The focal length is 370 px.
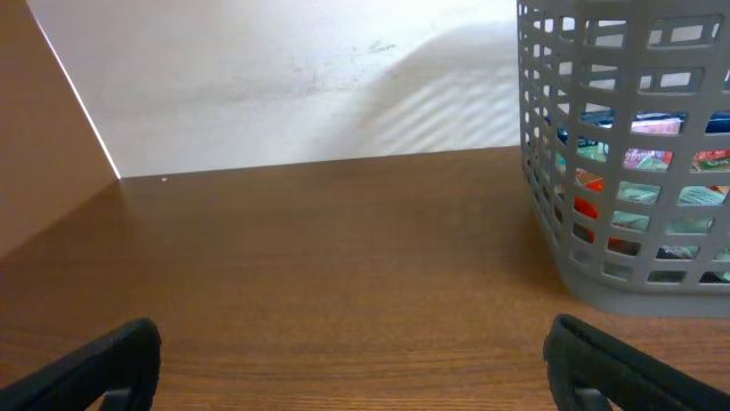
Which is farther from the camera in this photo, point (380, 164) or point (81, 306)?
point (380, 164)

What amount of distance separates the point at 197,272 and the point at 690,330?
45.0cm

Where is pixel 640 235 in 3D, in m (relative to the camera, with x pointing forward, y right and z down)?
(0.245, 0.183, 0.020)

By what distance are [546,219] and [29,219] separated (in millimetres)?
679

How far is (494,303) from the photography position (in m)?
0.318

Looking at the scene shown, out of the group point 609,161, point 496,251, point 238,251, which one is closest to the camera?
point 609,161

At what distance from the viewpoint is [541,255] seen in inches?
14.34

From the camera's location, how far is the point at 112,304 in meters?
0.380

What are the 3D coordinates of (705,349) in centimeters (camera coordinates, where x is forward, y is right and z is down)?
(25.7, 23.8, 10.0)

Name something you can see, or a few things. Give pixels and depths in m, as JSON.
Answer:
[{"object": "pale wall", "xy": [285, 79], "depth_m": 0.569}]

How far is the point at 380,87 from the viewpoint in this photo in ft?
1.854

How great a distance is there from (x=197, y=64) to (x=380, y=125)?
0.975 ft

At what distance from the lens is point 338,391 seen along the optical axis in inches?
10.45

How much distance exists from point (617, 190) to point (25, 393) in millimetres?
278

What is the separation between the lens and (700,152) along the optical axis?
8.11 inches

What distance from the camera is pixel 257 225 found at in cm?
48.1

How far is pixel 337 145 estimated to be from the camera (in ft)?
2.030

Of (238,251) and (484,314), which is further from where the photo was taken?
(238,251)
